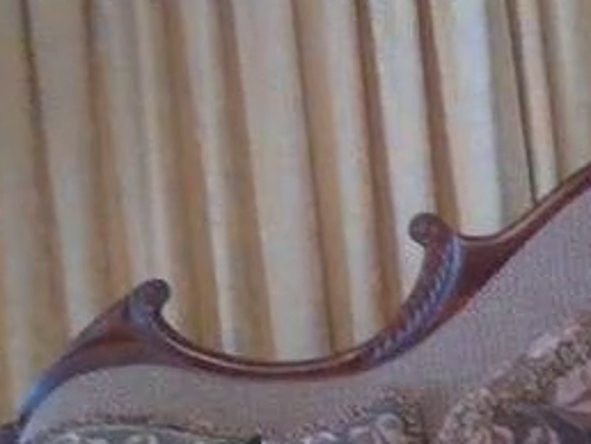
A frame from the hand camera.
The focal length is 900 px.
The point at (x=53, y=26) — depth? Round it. 2.42 metres
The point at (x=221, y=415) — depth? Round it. 1.68 metres
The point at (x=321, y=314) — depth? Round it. 2.29 metres
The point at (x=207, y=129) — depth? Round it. 2.34 metres
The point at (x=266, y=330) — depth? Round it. 2.34 metres
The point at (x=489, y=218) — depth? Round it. 2.14 metres
